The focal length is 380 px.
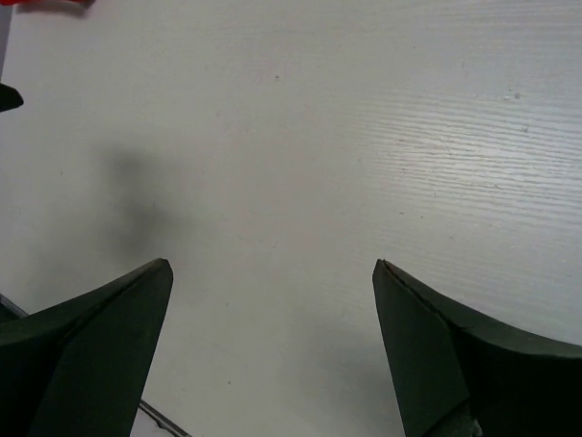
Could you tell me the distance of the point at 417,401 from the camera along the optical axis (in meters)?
0.101

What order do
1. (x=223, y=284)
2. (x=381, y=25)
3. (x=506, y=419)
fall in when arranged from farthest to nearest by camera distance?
(x=223, y=284), (x=381, y=25), (x=506, y=419)

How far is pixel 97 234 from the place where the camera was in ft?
1.494

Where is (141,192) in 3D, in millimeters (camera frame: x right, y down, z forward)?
(-166, -28, 417)

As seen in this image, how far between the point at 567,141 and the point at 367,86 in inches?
5.35

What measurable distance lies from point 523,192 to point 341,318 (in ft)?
0.487

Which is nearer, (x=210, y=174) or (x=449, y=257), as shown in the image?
(x=449, y=257)

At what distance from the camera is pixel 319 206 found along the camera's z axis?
30.1 centimetres

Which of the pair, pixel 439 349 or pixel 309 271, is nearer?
pixel 439 349

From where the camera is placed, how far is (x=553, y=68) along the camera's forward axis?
228 millimetres

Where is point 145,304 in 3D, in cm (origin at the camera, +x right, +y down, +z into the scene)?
(-4.8, 2.8, 12.2)

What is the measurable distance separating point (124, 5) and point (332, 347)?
471mm

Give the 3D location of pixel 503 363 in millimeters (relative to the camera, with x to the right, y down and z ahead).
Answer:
(35, 24, 62)

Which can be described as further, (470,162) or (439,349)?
(470,162)

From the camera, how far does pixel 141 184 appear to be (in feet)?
1.373

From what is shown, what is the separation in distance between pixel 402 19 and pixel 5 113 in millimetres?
657

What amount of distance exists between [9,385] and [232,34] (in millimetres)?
369

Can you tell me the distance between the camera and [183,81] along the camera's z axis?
39.8cm

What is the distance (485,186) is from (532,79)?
7.0cm

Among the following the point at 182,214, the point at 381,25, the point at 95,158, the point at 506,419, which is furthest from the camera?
the point at 95,158

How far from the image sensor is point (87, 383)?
87 millimetres

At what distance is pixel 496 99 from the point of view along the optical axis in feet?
0.796

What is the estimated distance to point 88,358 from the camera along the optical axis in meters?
0.087
